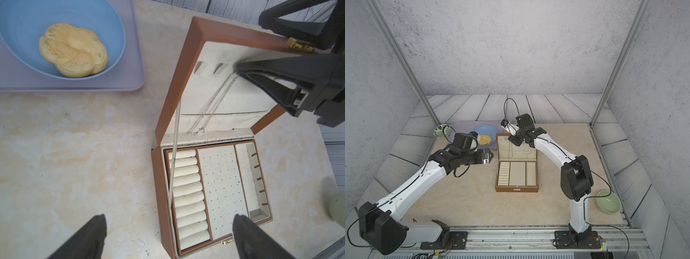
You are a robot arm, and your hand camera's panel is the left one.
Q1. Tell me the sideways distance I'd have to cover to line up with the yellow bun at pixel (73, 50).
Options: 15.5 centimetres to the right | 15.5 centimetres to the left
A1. 15.5 centimetres to the left

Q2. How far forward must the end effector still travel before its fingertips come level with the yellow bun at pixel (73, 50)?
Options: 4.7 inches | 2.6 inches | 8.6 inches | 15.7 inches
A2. 8.6 inches

